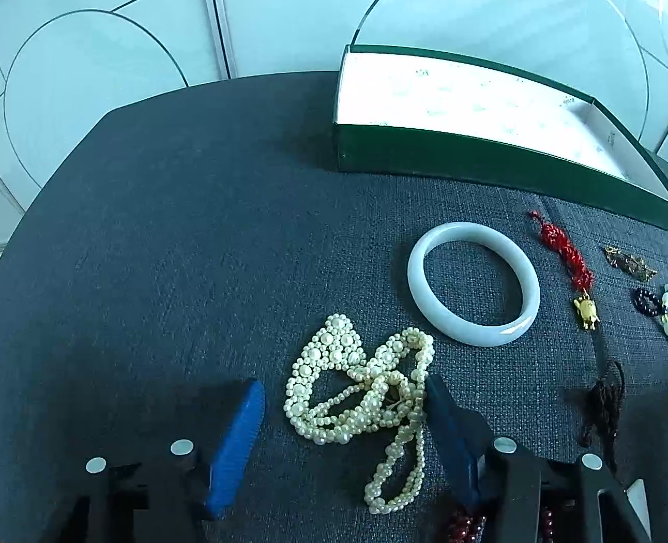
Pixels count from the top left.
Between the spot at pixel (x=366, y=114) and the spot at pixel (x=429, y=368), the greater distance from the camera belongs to the spot at pixel (x=366, y=114).
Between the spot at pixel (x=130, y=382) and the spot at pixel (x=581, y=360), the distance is 8.8 inches.
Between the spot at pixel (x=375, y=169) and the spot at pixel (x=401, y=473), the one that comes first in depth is the spot at pixel (x=401, y=473).
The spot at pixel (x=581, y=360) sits 4.6 inches from the camera.
